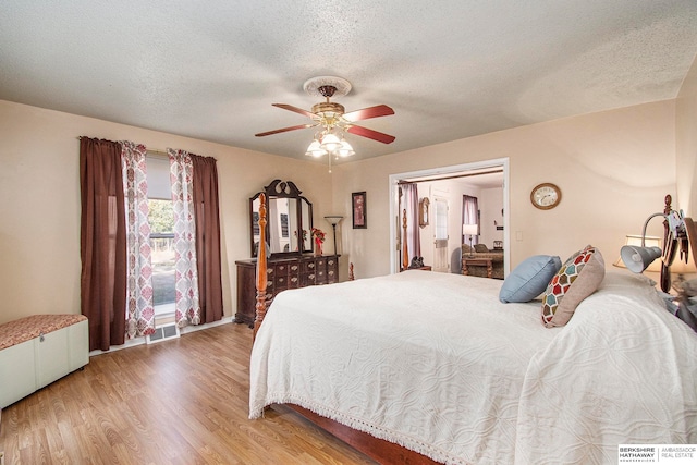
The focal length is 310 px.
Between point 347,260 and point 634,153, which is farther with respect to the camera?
point 347,260

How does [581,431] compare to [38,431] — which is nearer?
[581,431]

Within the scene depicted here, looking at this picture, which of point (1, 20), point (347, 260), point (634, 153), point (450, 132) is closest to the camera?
point (1, 20)

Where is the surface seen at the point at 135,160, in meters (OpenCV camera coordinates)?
(-2.41, -0.81, 3.53)

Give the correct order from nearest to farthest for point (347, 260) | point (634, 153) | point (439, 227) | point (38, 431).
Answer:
point (38, 431), point (634, 153), point (347, 260), point (439, 227)

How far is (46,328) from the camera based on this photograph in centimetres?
261

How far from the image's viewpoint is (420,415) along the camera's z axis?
1416 mm

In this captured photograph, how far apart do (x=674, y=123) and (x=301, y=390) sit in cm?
396

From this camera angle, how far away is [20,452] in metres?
1.82

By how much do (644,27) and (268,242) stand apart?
426cm

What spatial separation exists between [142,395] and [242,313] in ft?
6.21

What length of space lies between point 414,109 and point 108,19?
240 centimetres

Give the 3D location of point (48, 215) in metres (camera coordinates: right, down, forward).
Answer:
(-2.93, -0.17, 3.05)

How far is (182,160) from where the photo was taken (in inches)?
152

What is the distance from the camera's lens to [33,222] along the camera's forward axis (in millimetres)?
2963

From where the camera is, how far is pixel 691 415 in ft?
2.92

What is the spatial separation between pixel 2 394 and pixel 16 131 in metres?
2.27

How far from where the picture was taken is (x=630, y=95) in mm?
2799

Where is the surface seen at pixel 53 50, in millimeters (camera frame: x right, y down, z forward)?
(-1888, -1166, 1997)

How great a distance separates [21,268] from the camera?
2902 mm

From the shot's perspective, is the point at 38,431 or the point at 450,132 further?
the point at 450,132

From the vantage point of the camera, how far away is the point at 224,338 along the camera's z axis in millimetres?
3748

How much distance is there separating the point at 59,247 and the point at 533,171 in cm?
513
